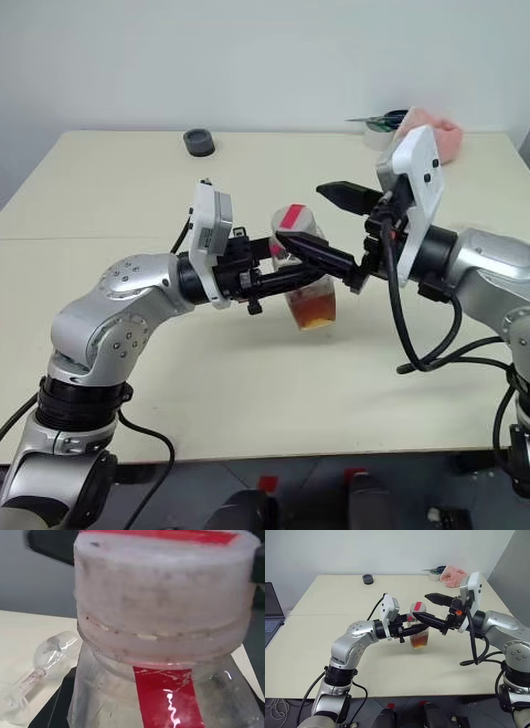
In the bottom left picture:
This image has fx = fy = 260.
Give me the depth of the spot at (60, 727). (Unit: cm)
Around 6.1 cm.

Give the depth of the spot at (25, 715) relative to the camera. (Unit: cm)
Around 32.8 cm.

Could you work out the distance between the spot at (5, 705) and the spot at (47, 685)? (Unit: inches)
Around 2.8 in.

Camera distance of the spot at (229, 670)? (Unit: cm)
Around 6.6 cm.

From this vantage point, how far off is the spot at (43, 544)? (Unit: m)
Around 0.081 m.

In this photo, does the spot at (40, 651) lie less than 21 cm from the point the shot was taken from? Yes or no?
No.

